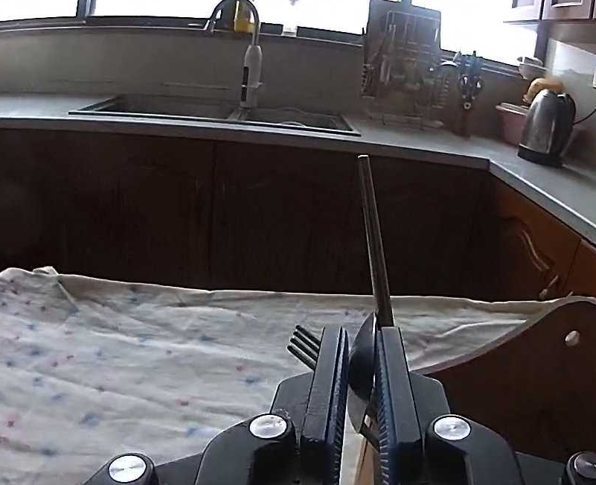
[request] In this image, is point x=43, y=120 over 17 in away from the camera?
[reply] Yep.
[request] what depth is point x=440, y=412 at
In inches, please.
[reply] 3.3
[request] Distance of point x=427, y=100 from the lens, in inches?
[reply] 57.1
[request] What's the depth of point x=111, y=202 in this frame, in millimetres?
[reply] 1152
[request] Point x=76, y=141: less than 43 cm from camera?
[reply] Nope.
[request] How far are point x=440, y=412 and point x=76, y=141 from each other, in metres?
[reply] 1.203
